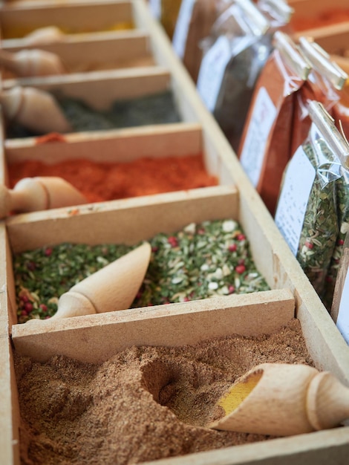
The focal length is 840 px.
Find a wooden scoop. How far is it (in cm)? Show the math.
Pixel: (106, 287)
Edges: (27, 322), (149, 258)
Apparent size = sqrt((149 - 27)^2 + (322 - 258)^2) = 138 px
True size: about 10.8 cm
Depth = focal length * true size / apparent size = 840 * 10.8 / 138 = 65.7 cm
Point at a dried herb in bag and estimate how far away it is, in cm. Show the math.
Pixel: (312, 197)
Edges: (318, 102), (318, 294)
Apparent size = 294 - 102 = 192 px
True size: about 14.6 cm
Depth = focal length * true size / apparent size = 840 * 14.6 / 192 = 63.9 cm
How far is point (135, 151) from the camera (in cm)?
86.5
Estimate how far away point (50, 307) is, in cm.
68.0
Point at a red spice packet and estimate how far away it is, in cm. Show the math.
Pixel: (272, 119)
Edges: (269, 211), (287, 36)
Apparent size = sqrt((287 - 269)^2 + (211 - 36)^2) = 176 px
True size: about 15.4 cm
Depth = focal length * true size / apparent size = 840 * 15.4 / 176 = 73.5 cm
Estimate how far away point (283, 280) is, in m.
0.645
